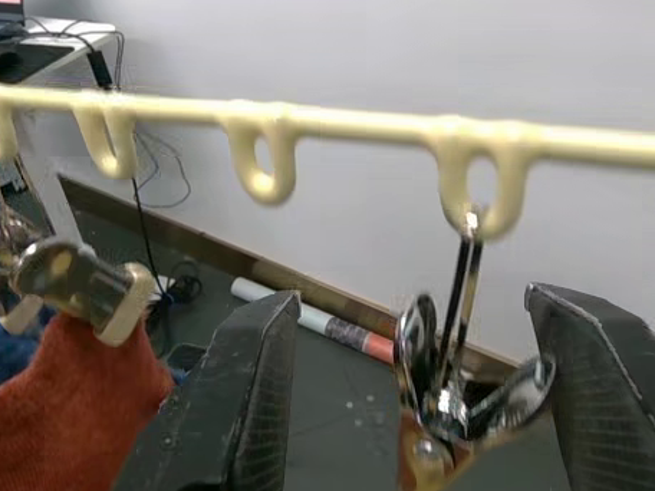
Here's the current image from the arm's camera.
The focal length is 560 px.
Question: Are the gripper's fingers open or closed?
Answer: The gripper's fingers are open.

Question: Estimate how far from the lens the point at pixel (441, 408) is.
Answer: 9.9 centimeters, roughly.

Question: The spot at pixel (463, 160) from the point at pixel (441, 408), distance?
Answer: ~4.4 centimeters

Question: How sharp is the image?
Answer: Somewhat blurry and grainy

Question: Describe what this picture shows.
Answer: A gripper with two dark fingers is near a shiny metal clip hanging from a pale yellow rail with loops, with an orange-red cloth on the left and a white wall and dark floor behind.

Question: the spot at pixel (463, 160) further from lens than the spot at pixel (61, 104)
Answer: No.

